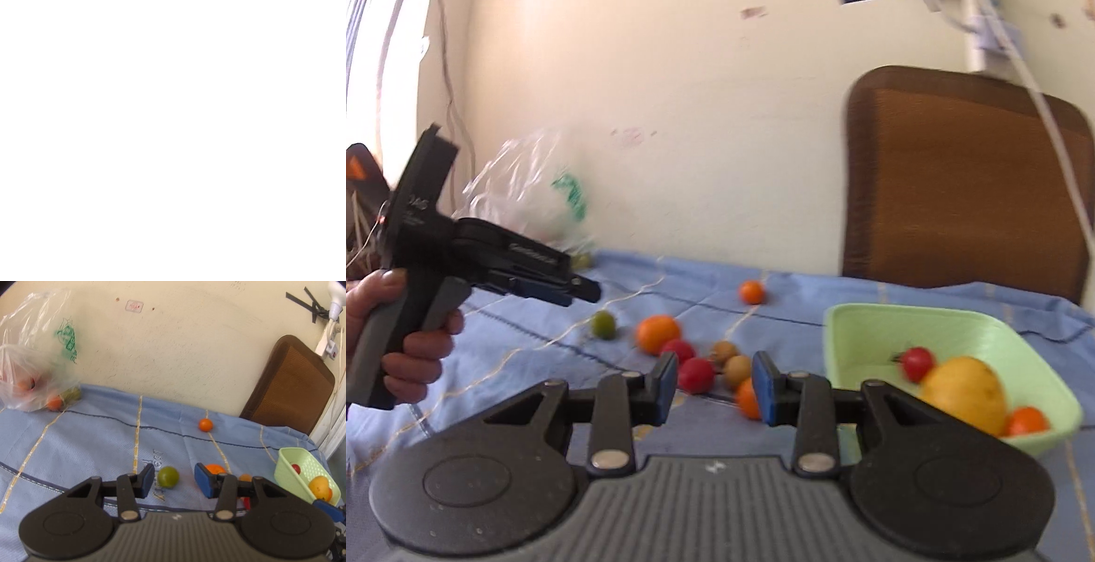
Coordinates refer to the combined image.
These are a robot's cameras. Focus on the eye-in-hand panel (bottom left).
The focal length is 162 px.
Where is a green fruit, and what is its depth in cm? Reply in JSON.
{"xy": [168, 477], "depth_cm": 18.9}
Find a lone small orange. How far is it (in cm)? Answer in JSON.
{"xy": [205, 425], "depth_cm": 35.4}
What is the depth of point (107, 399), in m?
0.33
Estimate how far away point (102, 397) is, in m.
0.33
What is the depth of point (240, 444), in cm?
35.6
